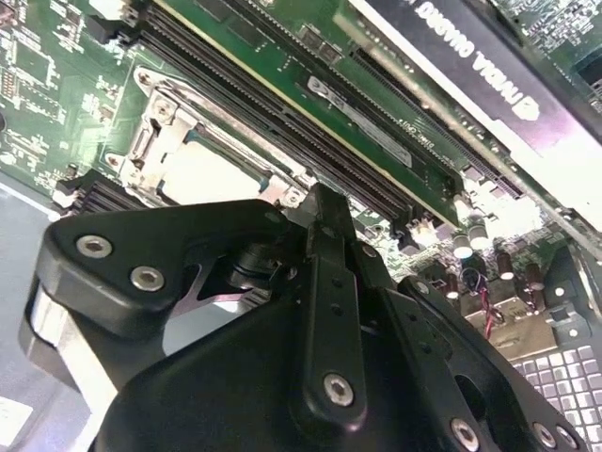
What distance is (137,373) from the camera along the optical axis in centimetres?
6.6

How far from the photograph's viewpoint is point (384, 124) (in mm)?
144

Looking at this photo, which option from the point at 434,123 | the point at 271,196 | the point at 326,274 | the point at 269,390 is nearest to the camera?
the point at 269,390

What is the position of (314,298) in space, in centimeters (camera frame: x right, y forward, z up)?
(0.3, 8.2, -1.6)

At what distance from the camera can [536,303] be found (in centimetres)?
18.6

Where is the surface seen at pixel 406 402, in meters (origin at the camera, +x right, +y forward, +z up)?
(0.021, 0.072, -0.035)

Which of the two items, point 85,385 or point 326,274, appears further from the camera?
point 326,274

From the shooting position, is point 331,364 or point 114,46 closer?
point 331,364

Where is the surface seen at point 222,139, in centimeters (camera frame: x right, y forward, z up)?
(-3.4, 16.6, 3.7)

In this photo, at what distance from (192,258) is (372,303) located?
0.161 feet

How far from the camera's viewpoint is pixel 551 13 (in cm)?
11.3

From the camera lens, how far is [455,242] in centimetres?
18.1

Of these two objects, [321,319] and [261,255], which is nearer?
[321,319]

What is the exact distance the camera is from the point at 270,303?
8.6cm

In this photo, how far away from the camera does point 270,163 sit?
172 mm

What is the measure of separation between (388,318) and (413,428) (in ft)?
0.088

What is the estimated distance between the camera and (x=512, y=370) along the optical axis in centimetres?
9.2

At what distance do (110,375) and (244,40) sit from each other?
9.9 cm

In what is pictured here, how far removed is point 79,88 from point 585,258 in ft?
0.776

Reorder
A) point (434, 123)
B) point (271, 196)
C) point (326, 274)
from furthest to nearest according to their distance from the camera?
point (271, 196) > point (434, 123) > point (326, 274)

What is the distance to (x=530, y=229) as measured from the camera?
17.0 cm

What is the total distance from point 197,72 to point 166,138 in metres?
0.036

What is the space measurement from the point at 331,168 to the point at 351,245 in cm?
5.1
